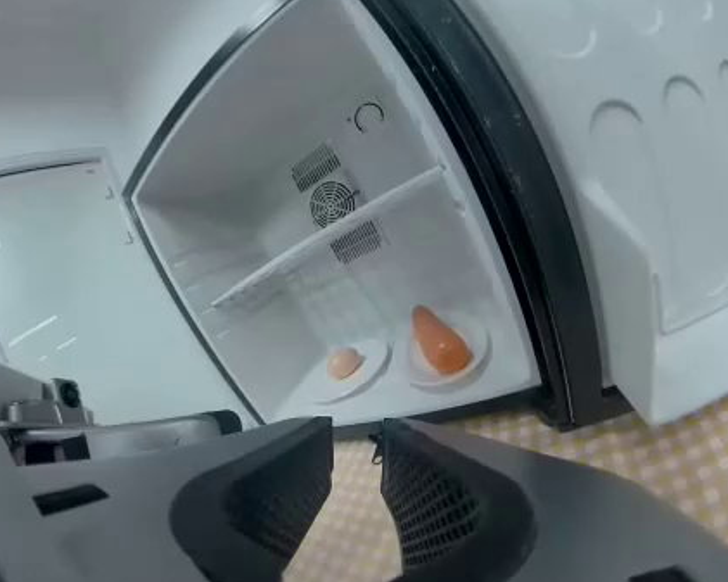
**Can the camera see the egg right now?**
yes

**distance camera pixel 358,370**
about 39.4 centimetres

